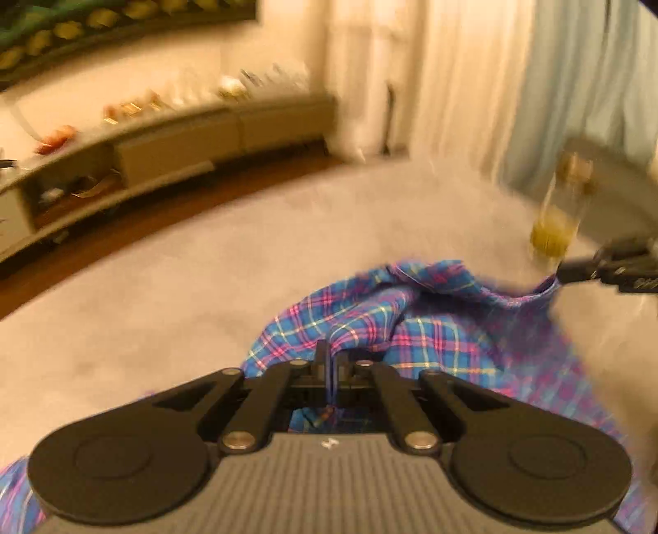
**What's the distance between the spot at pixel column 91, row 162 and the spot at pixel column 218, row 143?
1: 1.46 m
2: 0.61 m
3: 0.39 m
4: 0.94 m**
2: 0.61 m

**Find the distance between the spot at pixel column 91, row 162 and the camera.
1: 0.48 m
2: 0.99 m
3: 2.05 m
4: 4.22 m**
2: 0.99 m

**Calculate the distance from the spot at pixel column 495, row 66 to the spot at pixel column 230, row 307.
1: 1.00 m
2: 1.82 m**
2: 1.82 m

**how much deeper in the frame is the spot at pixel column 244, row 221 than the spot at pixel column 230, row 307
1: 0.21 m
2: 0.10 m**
2: 0.10 m

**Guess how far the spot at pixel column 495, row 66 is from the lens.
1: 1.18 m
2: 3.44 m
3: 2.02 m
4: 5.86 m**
1: 1.18 m

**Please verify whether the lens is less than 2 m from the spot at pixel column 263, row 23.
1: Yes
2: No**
1: Yes

